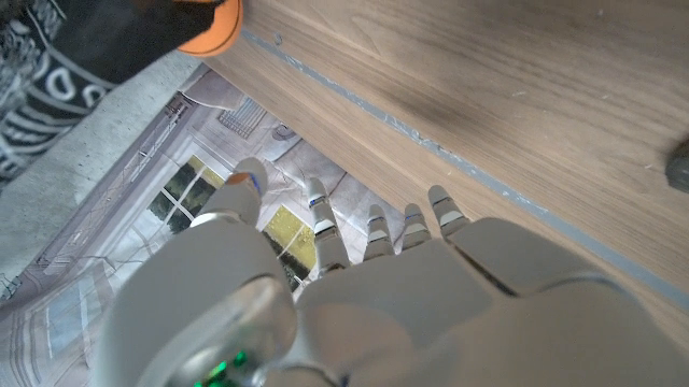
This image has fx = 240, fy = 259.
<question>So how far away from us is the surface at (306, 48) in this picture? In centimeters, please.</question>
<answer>30.8 cm</answer>
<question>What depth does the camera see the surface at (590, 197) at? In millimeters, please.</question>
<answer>189 mm</answer>
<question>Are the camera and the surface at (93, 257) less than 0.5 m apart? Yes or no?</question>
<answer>no</answer>
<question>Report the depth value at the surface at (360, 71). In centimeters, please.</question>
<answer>26.9 cm</answer>
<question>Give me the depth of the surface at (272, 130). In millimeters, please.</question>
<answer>688 mm</answer>
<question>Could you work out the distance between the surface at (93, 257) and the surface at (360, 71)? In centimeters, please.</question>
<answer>86.8 cm</answer>
